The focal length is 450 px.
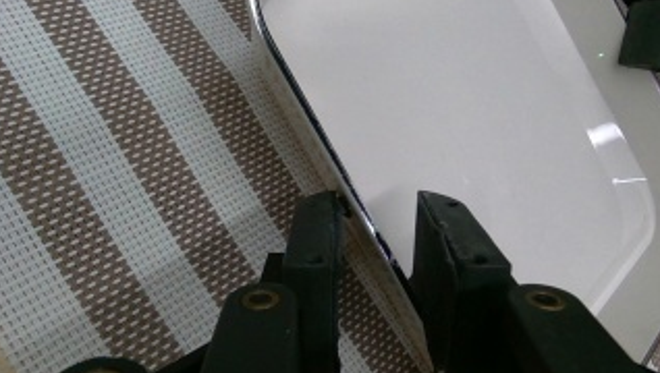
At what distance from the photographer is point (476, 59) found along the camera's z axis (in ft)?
0.556

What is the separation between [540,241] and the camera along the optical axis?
6.07 inches

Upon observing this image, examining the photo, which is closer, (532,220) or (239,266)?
(239,266)

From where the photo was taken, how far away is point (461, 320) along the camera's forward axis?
72mm

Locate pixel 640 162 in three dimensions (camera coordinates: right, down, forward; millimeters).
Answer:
(130, -10, 185)

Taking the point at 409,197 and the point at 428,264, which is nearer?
the point at 428,264

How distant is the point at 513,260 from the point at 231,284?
0.300 ft

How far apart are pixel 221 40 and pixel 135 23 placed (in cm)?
2.2

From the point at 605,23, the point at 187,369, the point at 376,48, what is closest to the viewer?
the point at 187,369

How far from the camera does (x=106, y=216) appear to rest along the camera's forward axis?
9.9 cm

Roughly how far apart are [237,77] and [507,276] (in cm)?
8.8

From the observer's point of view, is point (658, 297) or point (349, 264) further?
point (658, 297)

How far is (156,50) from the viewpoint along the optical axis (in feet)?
0.388

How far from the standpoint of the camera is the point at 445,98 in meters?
0.154

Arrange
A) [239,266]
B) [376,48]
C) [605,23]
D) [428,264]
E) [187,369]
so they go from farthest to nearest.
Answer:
1. [605,23]
2. [376,48]
3. [239,266]
4. [428,264]
5. [187,369]

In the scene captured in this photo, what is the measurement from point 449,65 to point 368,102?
41mm

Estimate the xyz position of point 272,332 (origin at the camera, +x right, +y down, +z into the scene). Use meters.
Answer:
(-0.008, 0.020, 0.060)

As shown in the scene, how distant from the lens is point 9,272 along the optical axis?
0.289 ft

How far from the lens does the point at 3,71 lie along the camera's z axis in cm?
10.2

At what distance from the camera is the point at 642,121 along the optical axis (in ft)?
0.597

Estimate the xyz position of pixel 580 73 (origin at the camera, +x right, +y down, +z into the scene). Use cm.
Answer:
(10.6, -4.8, 19.1)

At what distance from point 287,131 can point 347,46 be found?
3.9 centimetres
